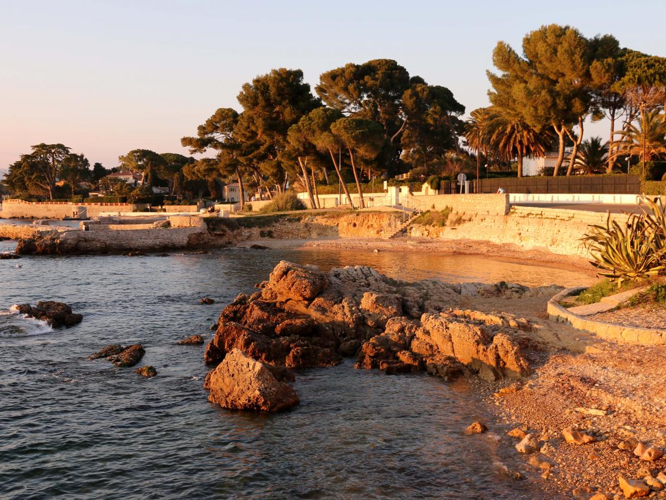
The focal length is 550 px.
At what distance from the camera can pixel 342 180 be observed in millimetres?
61132

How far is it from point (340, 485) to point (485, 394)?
4.83 meters

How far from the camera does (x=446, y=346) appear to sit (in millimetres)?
14427

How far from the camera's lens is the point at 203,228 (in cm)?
5243

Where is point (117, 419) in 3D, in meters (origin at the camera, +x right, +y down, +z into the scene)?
(-4.55, 3.57, 11.57)

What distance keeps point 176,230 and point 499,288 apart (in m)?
36.3

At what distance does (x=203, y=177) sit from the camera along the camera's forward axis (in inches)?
2938

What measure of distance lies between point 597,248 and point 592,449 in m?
9.58

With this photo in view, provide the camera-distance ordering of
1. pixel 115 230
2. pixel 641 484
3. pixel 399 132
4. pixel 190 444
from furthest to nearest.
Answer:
pixel 399 132 > pixel 115 230 > pixel 190 444 > pixel 641 484

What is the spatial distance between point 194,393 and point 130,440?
2586 millimetres

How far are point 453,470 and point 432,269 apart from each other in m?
22.9

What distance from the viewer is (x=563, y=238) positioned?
115 feet

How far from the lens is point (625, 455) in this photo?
8933mm

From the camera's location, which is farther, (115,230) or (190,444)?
(115,230)

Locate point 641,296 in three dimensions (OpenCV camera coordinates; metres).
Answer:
(8.22, 1.24, 14.94)

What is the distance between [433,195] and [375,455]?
4235 centimetres

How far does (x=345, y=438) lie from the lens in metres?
10.5

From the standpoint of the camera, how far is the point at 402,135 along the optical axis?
76.5 meters

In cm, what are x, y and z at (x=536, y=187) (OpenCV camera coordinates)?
(1968, -606, 5382)

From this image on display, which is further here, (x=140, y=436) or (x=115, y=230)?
(x=115, y=230)

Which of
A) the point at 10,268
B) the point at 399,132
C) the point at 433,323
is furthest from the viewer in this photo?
the point at 399,132

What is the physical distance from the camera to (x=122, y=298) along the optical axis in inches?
1013

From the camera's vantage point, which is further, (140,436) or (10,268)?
(10,268)
